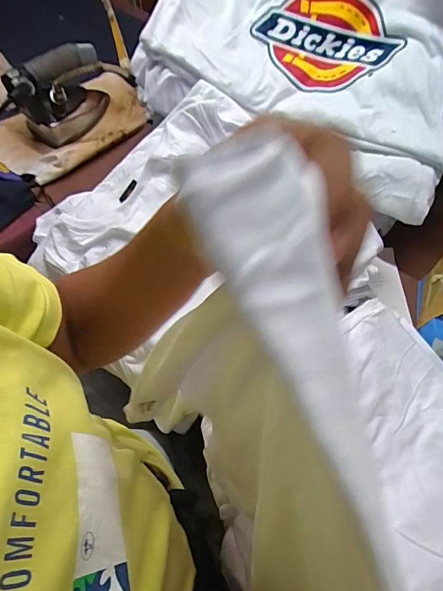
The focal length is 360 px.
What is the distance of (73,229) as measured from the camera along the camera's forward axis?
1.961 feet

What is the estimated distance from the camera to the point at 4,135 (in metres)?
0.942

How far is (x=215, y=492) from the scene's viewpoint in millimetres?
469

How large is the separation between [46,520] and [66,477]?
0.022 metres

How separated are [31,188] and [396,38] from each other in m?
0.703

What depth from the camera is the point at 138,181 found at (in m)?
0.617

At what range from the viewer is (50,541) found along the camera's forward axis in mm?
168

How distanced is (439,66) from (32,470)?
0.689 meters

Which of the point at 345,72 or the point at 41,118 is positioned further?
the point at 41,118

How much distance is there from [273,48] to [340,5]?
0.397 ft

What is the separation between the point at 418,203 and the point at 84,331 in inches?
19.51

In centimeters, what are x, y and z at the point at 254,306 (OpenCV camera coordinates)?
(0.9, 0.4, 9.2)

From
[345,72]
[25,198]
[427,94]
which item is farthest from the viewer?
[25,198]

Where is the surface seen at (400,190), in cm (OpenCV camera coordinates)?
(26.9, -15.0, 55.0)

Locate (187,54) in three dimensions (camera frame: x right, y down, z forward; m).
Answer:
(-0.054, -0.383, 0.642)

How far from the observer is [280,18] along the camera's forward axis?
2.202ft

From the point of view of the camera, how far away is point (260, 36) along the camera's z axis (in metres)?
0.692

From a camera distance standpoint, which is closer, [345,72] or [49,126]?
[345,72]

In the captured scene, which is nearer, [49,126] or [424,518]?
[424,518]

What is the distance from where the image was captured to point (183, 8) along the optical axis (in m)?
0.638

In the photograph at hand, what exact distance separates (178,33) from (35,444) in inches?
25.70

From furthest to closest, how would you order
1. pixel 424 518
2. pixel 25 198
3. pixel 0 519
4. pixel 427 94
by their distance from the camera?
1. pixel 25 198
2. pixel 427 94
3. pixel 424 518
4. pixel 0 519

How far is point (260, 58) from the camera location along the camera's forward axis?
0.666 metres
